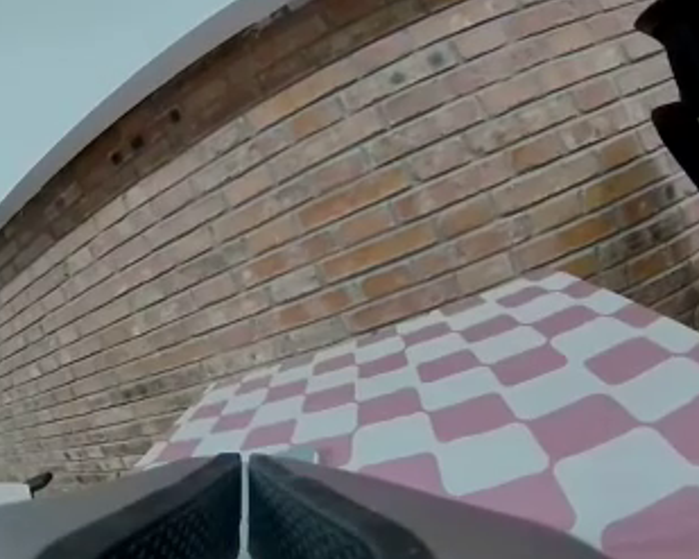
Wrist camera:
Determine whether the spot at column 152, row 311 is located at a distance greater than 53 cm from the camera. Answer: Yes.
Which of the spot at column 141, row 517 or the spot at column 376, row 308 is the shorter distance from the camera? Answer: The spot at column 141, row 517.
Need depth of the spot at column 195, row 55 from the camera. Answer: Approximately 56.6 cm.
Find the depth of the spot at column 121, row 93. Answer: Approximately 53.4 cm.
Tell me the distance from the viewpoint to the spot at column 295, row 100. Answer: Approximately 64.2 cm.
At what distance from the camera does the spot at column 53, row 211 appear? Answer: Approximately 71.3 cm.
